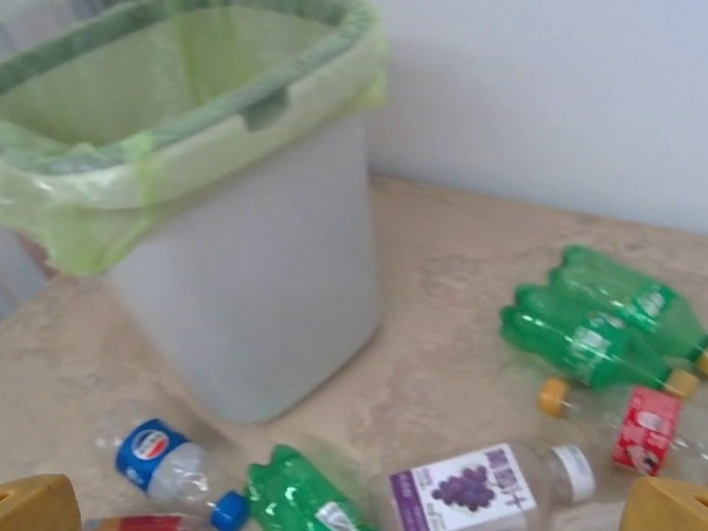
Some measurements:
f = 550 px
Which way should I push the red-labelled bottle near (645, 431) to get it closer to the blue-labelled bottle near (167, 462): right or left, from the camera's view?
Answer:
left
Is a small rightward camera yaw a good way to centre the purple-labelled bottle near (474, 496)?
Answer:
yes
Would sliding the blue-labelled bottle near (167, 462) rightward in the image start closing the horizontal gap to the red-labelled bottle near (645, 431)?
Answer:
yes
